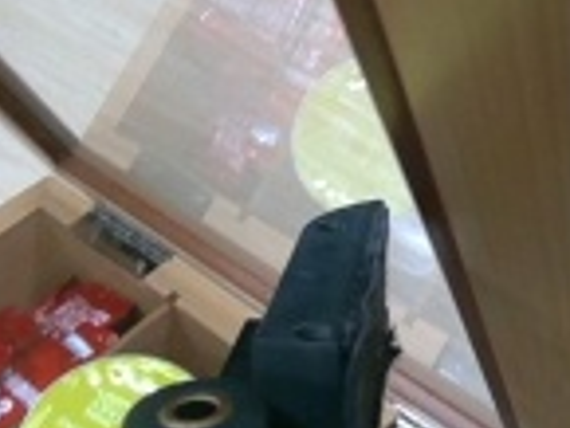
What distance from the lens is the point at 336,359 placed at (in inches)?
2.77

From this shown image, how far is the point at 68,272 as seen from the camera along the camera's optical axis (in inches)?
13.15

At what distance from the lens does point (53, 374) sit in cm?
27.1

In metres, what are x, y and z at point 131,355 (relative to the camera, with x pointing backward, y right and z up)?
(-0.265, -0.044, -0.042)

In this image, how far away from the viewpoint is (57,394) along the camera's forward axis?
257 millimetres

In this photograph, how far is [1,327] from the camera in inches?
11.35

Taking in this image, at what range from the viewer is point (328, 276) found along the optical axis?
0.08 meters

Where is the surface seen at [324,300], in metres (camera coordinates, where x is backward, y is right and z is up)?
(-0.076, 0.004, -0.008)

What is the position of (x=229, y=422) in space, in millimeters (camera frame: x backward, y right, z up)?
(-70, -4, -16)

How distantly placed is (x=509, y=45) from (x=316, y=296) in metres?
0.03

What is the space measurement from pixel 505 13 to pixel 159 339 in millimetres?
242

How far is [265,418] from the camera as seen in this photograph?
7.0cm

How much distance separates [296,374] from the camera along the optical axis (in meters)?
0.07

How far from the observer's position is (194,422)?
7.2 centimetres
